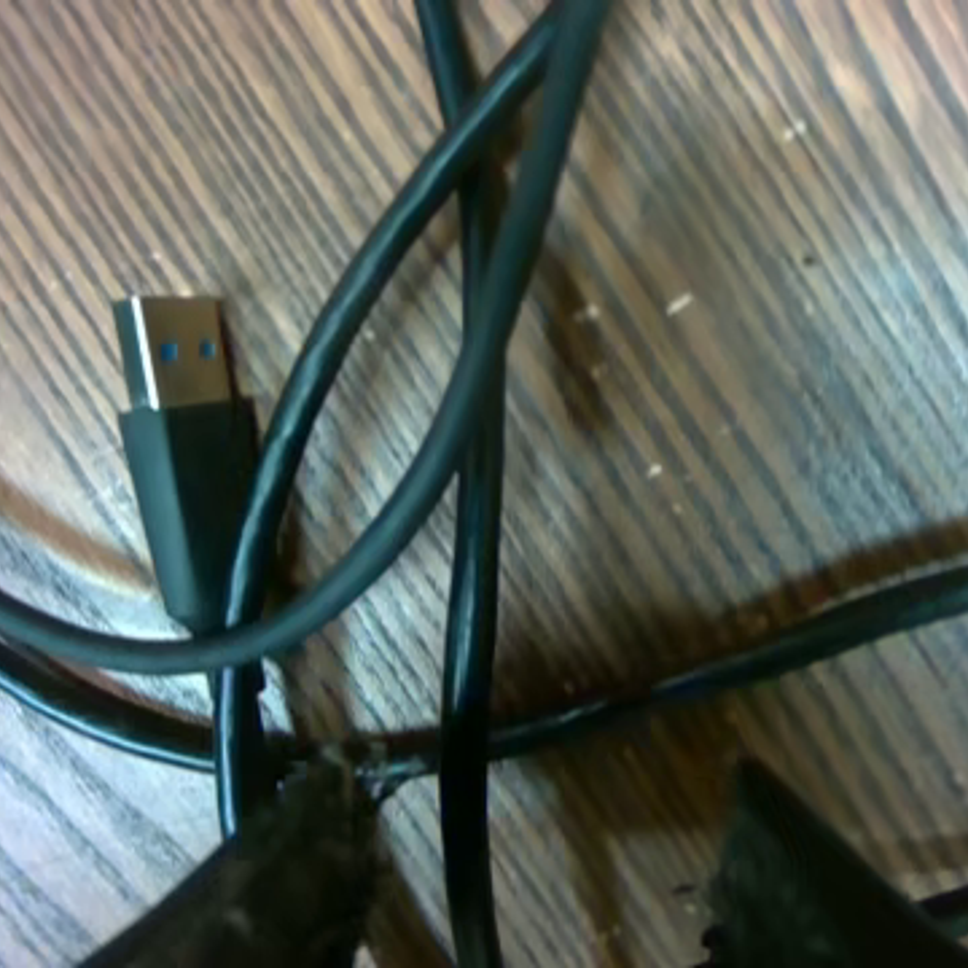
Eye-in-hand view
Operator: how far ahead along the gripper direction is the USB plug near [184, 445]
Reply in plain English.
Robot: Approximately 0.023 m.
Operator: For the USB plug near [184, 445], what's the left/right correction for the gripper? Reply in plain English.
Robot: From here, 0.044 m left.
Operator: The USB plug near [184, 445] - up or down from the gripper axis in the wrist image? Reply in plain English.
Robot: Up, as the camera sees it.
